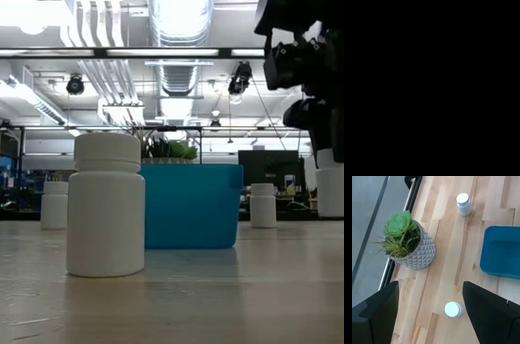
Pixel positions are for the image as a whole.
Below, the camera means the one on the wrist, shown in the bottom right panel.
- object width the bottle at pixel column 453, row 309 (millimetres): 44
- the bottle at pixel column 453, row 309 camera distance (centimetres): 37.7
